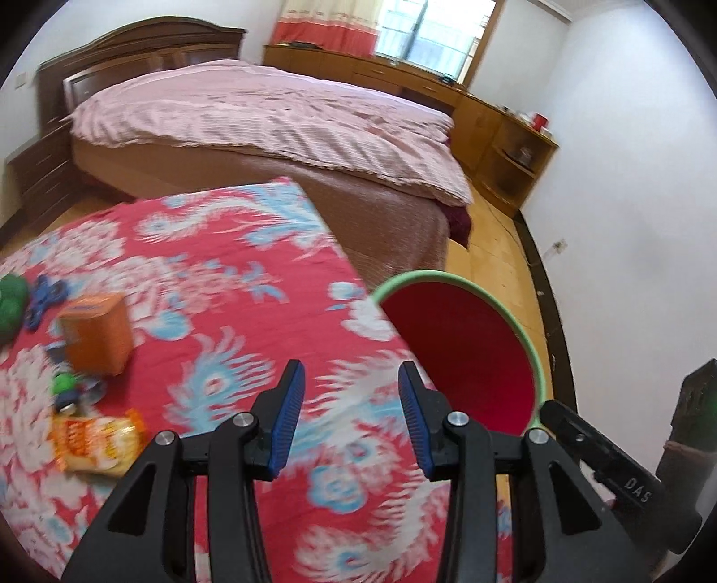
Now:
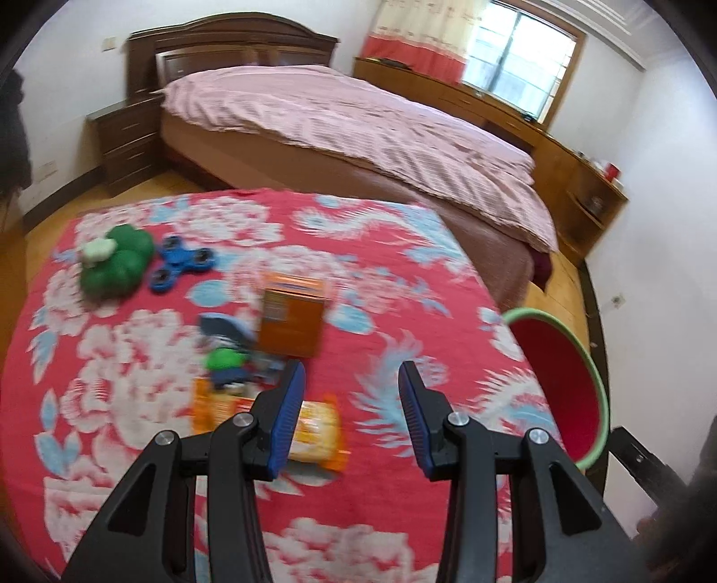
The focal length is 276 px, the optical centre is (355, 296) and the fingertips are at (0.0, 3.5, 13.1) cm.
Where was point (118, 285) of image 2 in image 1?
[5, 332]
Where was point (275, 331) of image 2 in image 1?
[79, 353]
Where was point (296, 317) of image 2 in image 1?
[85, 337]
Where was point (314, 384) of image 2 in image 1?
[130, 399]
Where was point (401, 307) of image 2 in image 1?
[224, 302]
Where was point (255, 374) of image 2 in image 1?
[82, 395]
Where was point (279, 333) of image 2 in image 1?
[82, 355]
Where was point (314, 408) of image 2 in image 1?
[116, 424]
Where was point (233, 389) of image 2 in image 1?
[68, 411]
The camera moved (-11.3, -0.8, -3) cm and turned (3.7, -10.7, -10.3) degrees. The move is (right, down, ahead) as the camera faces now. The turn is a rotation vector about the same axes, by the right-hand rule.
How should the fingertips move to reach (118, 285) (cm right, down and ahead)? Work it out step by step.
Same point in image 1: (5, 332)
Lens distortion: too large to triangulate
Depth by eye ≈ 17.7 cm
Right of the camera ≈ -21.1 cm
Down from the camera ≈ -1.0 cm
Offset = (right, down, depth) - fingertips = (-21.1, -1.0, 17.7) - (0.0, 3.5, 13.1) = (-21.1, -4.5, 4.6) cm
Between the fingers? no
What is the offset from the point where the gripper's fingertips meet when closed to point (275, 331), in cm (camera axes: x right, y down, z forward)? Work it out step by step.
Same point in image 1: (79, 353)
Lens distortion: too large to triangulate
Depth by eye ≈ 16.6 cm
Right of the camera ≈ -5.0 cm
Down from the camera ≈ 2.1 cm
Offset = (right, down, depth) - fingertips = (-5.0, 2.1, 16.6) - (0.0, 3.5, 13.1) = (-5.0, -1.4, 3.5) cm
Between the fingers? no
